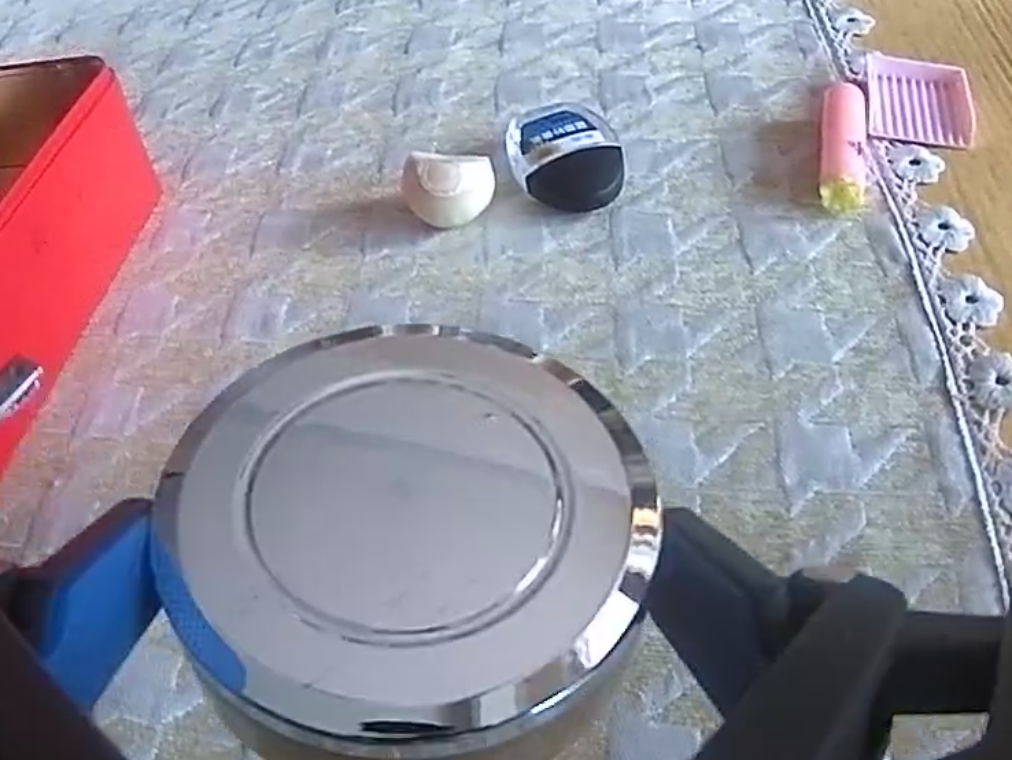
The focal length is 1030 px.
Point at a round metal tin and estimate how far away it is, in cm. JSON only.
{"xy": [406, 532], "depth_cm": 11.0}
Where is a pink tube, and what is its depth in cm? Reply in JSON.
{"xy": [841, 104], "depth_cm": 34.2}
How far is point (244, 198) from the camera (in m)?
0.396
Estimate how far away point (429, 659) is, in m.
0.100
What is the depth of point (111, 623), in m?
0.106
